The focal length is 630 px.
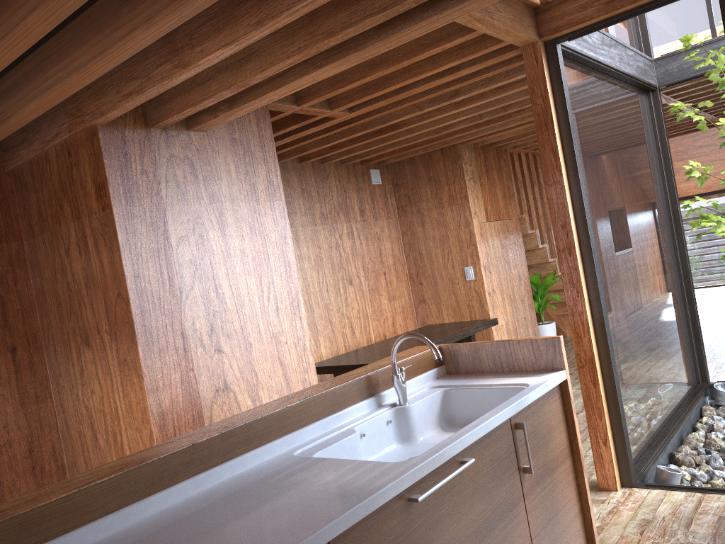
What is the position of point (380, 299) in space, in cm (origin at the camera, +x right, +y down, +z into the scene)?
(7, 23, 591)

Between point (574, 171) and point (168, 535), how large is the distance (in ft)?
8.28

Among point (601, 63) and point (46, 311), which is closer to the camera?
point (46, 311)

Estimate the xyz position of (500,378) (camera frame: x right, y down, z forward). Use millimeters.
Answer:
(510, 410, 2498)

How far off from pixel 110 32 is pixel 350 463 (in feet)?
4.77

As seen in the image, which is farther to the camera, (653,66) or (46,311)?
(653,66)

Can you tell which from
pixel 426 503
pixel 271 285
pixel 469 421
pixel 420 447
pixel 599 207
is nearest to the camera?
pixel 426 503

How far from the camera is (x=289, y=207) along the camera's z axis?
16.8 feet

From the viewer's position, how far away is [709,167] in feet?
13.3

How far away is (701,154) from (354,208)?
6.36 metres

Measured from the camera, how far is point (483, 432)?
1.90 metres

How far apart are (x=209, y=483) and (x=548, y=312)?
6.49 meters

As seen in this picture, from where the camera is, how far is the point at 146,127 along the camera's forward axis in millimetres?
2737

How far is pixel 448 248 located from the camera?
5.99 m

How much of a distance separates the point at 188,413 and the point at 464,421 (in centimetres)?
118

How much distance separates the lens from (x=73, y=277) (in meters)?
2.82

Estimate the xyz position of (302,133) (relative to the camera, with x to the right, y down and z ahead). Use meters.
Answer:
(-0.47, -0.95, 4.21)

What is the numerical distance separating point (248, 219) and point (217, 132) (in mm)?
440

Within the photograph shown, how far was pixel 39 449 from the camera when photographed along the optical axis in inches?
118

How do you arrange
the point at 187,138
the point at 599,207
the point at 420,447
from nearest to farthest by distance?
the point at 420,447 → the point at 187,138 → the point at 599,207

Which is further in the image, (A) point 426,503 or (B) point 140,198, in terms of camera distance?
(B) point 140,198

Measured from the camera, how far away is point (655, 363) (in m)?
3.99

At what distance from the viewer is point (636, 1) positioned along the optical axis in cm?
284
